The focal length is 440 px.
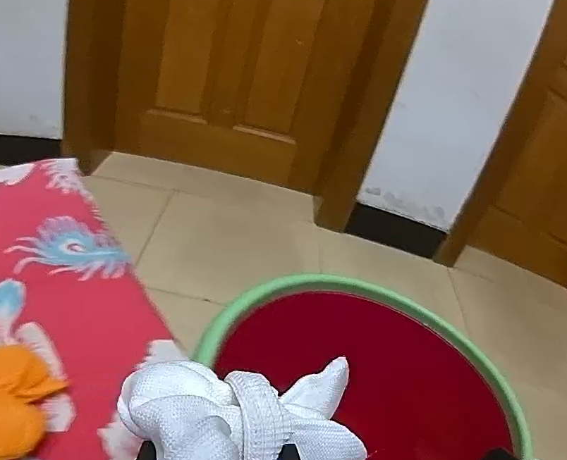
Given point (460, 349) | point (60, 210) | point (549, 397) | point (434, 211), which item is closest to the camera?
point (60, 210)

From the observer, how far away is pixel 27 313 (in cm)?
21.7

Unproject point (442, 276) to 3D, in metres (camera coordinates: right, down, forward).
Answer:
(0.558, 0.138, 1.455)

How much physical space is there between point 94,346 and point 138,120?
1.44 meters

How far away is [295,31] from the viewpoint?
1.33 meters

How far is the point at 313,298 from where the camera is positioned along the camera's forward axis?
1.124ft

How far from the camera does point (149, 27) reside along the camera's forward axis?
1324mm

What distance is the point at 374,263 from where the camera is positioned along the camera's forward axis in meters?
1.39

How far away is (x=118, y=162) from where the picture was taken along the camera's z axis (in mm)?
1517

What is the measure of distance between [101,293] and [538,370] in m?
1.42

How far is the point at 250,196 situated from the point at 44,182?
3.901 ft

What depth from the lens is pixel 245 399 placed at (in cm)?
11.1

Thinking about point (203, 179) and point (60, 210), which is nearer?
point (60, 210)

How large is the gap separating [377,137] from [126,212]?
0.79 metres

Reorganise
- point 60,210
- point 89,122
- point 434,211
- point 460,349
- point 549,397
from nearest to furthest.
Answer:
1. point 60,210
2. point 460,349
3. point 549,397
4. point 89,122
5. point 434,211

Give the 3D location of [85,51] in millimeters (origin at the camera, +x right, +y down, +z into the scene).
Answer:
(-562, -581, 1160)

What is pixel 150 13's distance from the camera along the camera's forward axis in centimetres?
129.7

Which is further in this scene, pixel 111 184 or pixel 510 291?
pixel 510 291

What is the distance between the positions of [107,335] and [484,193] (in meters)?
1.40

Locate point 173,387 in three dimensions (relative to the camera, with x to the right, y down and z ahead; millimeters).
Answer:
(-31, 45, 115)

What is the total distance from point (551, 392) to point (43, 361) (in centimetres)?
144.8

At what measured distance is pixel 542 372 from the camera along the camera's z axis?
1.22m
